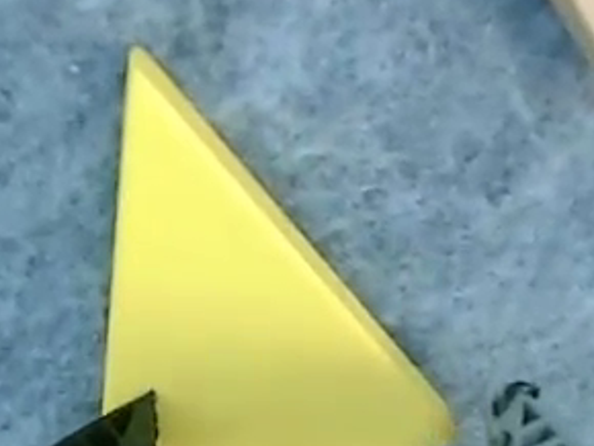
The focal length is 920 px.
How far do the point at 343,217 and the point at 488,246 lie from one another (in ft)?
0.068

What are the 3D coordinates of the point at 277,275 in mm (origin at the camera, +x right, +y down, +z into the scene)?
(-2, 6, 112)

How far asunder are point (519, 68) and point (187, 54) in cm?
3.9

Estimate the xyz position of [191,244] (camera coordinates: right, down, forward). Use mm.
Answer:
(-12, 3, 109)

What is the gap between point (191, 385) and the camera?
119mm

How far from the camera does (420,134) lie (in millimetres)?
114

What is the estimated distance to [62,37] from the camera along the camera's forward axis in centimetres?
9.8

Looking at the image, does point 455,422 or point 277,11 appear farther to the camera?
point 455,422

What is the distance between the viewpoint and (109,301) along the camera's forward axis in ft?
0.379

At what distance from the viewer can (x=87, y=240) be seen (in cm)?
11.1

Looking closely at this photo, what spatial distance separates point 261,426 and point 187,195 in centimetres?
3.6

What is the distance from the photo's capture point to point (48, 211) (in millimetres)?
108

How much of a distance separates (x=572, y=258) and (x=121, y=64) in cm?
6.6

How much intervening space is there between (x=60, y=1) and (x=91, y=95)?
0.011 metres

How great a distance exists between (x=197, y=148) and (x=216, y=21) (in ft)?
0.045

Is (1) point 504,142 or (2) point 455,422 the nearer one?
(1) point 504,142

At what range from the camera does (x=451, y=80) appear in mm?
111

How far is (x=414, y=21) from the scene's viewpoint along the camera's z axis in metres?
0.106

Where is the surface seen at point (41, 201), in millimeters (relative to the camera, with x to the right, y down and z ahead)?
(-30, -3, 107)

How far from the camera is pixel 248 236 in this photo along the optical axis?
0.109 meters
